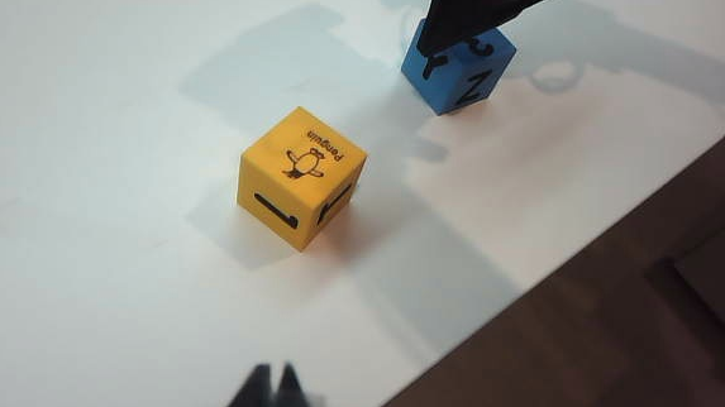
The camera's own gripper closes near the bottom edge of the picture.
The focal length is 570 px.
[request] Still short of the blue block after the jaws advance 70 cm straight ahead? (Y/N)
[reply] N
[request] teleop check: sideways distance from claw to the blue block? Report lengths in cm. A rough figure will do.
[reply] 9 cm to the right
